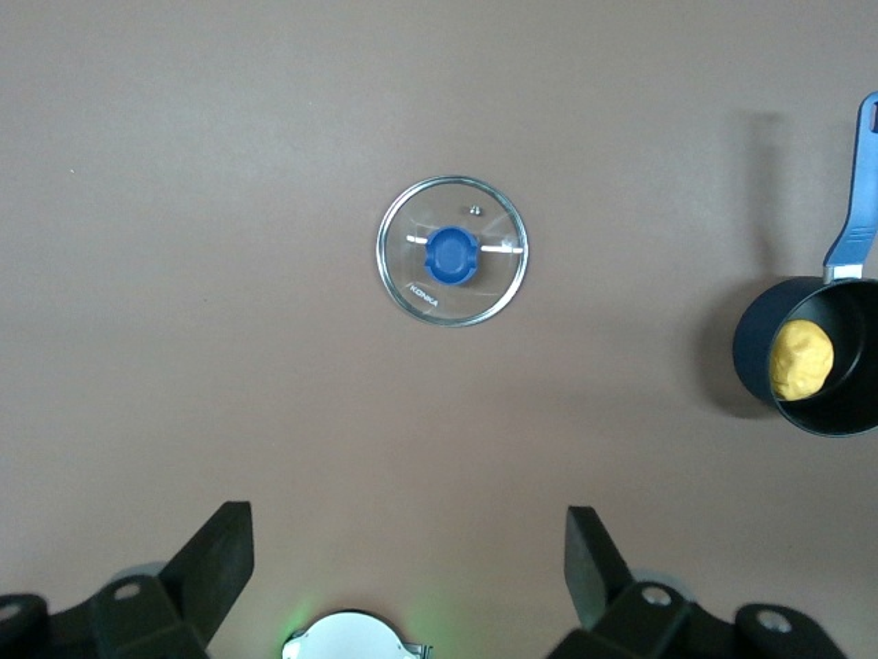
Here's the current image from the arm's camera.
Estimate the offset from the camera to the lid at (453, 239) in cm, expressed along x forward, y left, z up. (56.0, -1.1, 10.1)
Express the location of the yellow potato relative to the camera as a 3D vector in cm, with the axes being x forward, y left, z up. (57.5, -39.2, -2.0)
